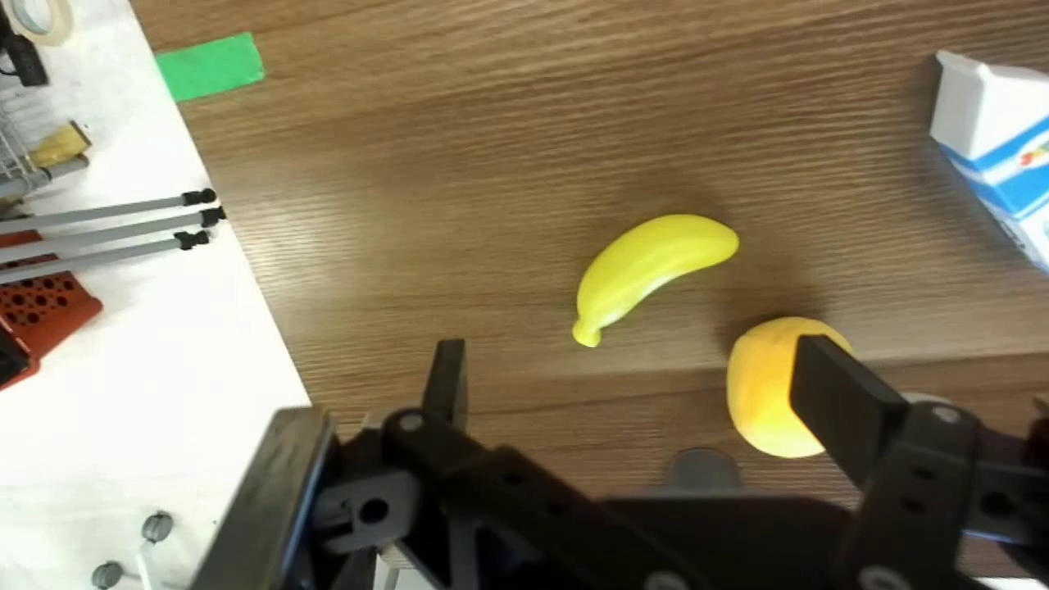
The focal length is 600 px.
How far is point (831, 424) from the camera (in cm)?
14.2
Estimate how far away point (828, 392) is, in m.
0.14
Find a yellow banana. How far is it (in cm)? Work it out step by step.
Pixel: (675, 244)
Endpoints: (578, 311), (713, 221)
Span in pixels = √((713 - 578)² + (311 - 221)²) = 162 px
Real span ≈ 8.1 cm
Distance = focal length · real span / span in pixels = 600 · 8.1 / 162 = 30.0 cm
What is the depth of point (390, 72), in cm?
30.8
